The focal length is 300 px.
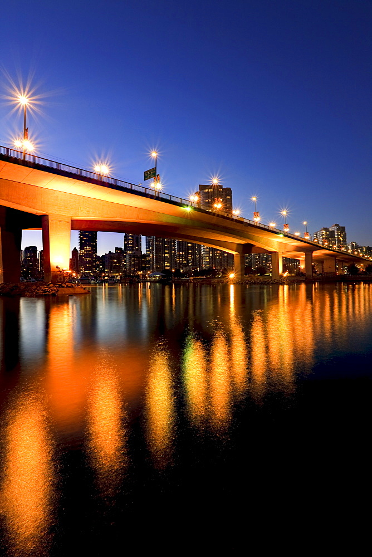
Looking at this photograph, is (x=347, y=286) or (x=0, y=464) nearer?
(x=0, y=464)

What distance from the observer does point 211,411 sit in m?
4.50

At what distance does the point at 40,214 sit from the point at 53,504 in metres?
36.7

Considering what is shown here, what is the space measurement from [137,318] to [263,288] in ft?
130

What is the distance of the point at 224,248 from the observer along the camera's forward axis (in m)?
74.2

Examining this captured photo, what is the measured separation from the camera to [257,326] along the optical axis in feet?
40.1

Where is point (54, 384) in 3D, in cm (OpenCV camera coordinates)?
(-257, 207, 588)

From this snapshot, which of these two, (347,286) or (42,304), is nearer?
(42,304)

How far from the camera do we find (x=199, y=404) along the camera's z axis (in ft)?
15.7

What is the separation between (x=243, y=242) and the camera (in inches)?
2763

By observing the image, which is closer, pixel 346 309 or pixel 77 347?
pixel 77 347

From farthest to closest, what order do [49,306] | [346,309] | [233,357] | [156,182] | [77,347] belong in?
[156,182], [49,306], [346,309], [77,347], [233,357]

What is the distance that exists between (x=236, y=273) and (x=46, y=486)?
7331cm

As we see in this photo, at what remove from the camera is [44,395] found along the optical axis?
5.30 meters

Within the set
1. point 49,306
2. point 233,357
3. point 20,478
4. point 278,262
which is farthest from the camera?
point 278,262

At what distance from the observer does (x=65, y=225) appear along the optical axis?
36219 mm

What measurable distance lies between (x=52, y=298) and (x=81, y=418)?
97.5 ft

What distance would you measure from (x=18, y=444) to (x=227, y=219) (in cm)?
5361

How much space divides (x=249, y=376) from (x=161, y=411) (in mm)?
2237

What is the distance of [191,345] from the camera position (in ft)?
29.6

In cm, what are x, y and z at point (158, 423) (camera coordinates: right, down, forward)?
(-37, 200, 414)

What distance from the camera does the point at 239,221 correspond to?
57406mm

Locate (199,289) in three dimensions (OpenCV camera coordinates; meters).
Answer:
(2.22, 1.77, 48.88)
